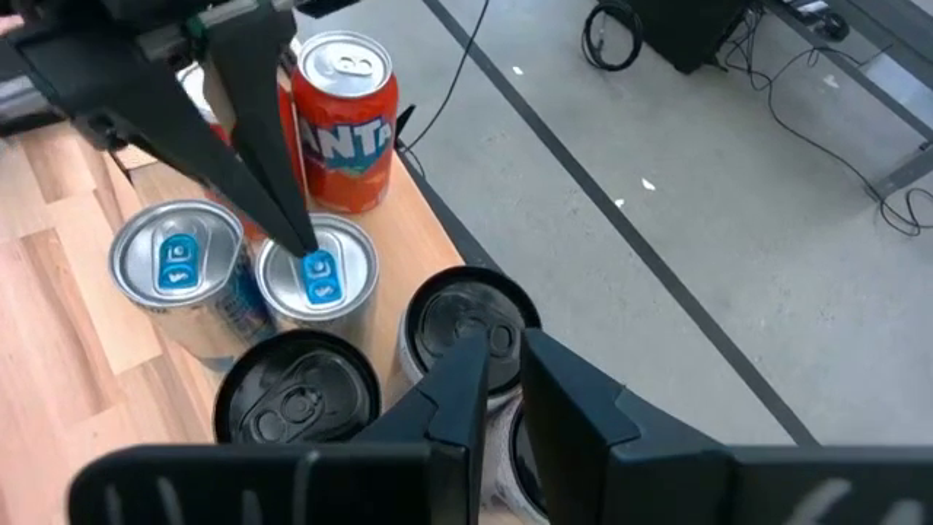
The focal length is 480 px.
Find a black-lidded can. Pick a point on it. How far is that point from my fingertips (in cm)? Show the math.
Where the fingertips would meet: at (508, 347), depth ≈ 10.9 cm
Black-lidded can: at (299, 388), depth ≈ 16.3 cm
Ahead = object depth - fingertip depth = 16.3 - 10.9 = 5.4 cm
Right of the fingertips ≈ -6.6 cm
Down from the fingertips ≈ 2.3 cm
Total distance = sqrt(ahead^2 + right^2 + down^2) = sqrt(5.4^2 + (-6.6)^2 + 2.3^2) = 8.8 cm
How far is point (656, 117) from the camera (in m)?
2.030
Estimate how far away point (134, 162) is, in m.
0.351
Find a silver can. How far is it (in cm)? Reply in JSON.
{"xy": [180, 261], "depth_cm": 19.4}
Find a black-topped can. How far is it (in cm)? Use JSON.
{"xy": [471, 301], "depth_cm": 19.1}
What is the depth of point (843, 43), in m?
2.292
